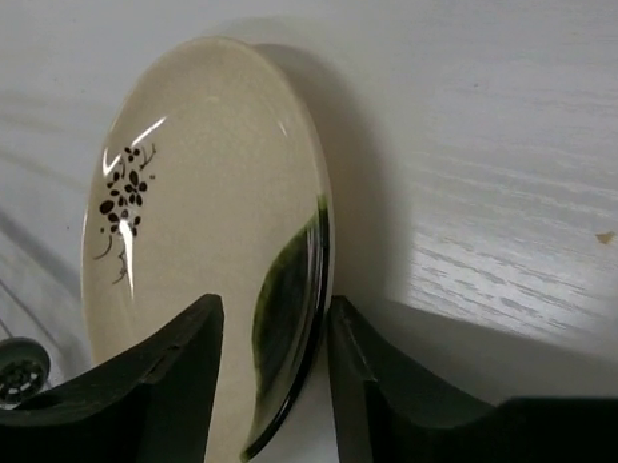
greater camera distance (the surface at (172, 428), the surface at (11, 310))	the surface at (11, 310)
camera range to the surface at (144, 88)	203 millimetres
the surface at (414, 411) depth value	69 millimetres
the surface at (244, 19) distance to camera	190 millimetres
lens-to-surface at (166, 3) distance	230 millimetres
